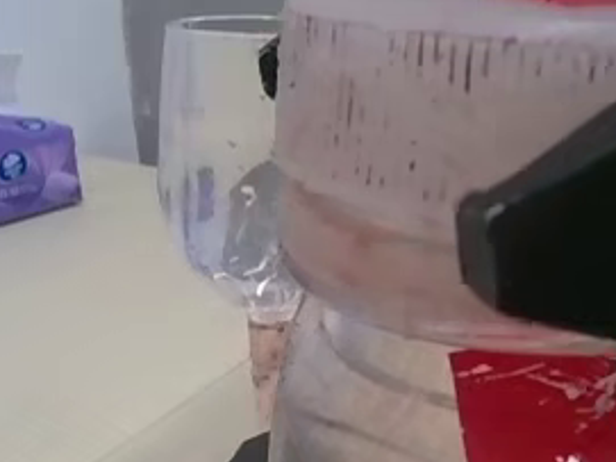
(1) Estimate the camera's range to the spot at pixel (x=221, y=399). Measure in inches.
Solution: About 16.4 in
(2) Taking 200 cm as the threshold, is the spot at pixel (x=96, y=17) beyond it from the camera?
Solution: No
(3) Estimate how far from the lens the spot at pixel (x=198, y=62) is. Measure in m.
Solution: About 0.265 m
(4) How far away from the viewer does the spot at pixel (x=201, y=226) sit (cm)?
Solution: About 27.9 cm
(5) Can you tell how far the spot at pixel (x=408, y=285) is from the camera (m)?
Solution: About 0.060 m
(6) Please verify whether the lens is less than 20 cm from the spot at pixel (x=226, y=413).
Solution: No
